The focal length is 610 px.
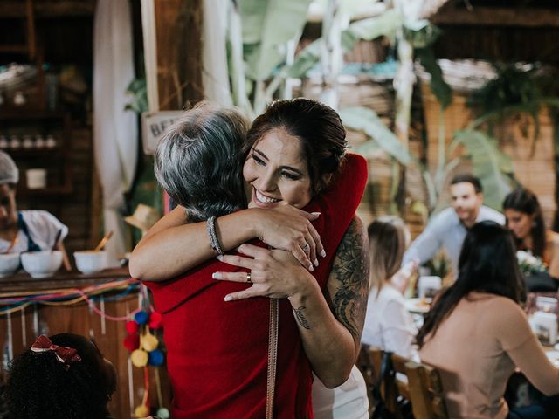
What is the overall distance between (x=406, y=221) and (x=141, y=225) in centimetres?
384

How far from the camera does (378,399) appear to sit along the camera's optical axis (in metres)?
2.89

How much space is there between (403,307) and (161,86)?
1.73 metres

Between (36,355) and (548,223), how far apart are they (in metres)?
6.20

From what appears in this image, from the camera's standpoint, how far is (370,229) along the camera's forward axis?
357 cm

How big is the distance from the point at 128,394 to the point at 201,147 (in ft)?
5.61

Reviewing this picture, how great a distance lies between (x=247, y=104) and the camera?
4.77 meters

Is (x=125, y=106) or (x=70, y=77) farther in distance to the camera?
(x=70, y=77)

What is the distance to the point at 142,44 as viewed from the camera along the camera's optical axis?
5.52m

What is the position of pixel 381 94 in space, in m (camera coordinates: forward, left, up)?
(6.32, -1.06, 1.20)

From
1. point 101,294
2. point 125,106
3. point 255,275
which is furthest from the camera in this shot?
point 125,106

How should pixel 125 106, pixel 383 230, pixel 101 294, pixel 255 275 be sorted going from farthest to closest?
pixel 125 106 > pixel 383 230 > pixel 101 294 > pixel 255 275

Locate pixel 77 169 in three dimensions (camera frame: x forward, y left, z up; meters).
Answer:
(6.26, 2.08, 0.41)

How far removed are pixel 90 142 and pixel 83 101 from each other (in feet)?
1.37

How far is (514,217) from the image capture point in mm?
4320

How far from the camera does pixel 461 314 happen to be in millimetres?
2619

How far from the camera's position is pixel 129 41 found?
5.26 meters

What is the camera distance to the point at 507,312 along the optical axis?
2.50 metres

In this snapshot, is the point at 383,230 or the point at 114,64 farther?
the point at 114,64

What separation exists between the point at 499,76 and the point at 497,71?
6 centimetres

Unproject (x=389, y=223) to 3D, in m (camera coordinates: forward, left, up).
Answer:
(3.49, -0.63, -0.08)

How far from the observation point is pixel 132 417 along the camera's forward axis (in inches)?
110

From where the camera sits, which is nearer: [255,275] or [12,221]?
[255,275]
